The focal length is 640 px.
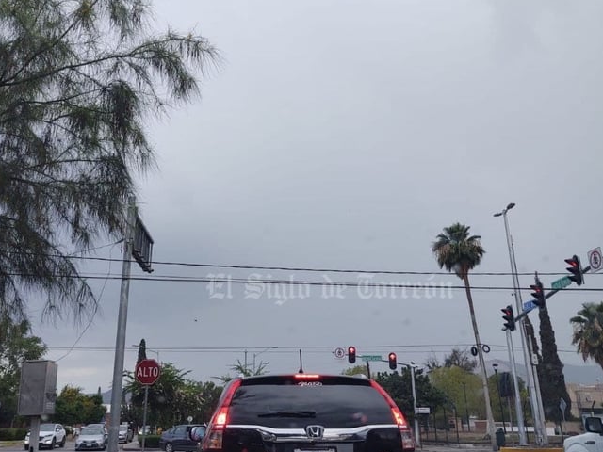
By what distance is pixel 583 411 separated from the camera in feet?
148

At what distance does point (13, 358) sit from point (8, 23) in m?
43.2

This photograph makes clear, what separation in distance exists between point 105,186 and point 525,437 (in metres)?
35.9

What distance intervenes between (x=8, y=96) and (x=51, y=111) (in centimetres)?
49

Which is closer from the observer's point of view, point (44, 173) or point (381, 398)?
point (381, 398)

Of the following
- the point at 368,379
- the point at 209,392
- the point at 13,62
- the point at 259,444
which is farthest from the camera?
the point at 209,392

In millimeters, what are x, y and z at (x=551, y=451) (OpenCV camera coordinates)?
(11022, 9974, 28860)

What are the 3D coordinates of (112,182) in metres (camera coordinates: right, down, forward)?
(-2.20, -0.51, 7.34)

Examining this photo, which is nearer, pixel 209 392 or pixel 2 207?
pixel 2 207

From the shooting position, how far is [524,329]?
3209cm

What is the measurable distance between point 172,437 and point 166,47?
27299 mm

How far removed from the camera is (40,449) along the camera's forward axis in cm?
3496

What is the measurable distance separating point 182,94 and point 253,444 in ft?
15.1

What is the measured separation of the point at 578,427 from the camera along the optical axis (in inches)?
2165

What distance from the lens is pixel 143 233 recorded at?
41.1 feet

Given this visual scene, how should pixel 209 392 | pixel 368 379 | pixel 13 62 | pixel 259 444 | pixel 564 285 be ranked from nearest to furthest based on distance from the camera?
1. pixel 259 444
2. pixel 368 379
3. pixel 13 62
4. pixel 564 285
5. pixel 209 392

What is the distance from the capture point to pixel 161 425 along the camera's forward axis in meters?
52.0

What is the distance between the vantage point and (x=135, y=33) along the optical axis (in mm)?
7500

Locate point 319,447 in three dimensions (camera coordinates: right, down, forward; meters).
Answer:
(0.13, 1.55, 4.49)

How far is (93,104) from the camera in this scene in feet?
23.8

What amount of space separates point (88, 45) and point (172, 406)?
44171 millimetres

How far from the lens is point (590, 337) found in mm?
40624

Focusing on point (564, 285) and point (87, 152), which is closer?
point (87, 152)
